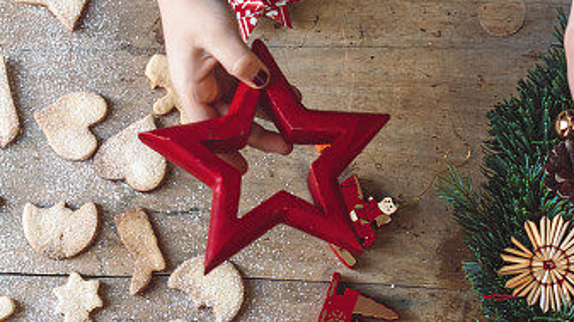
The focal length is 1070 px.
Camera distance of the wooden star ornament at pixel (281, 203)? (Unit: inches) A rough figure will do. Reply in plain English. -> Depth: 24 inches.
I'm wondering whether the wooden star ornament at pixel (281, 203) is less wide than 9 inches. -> Yes.
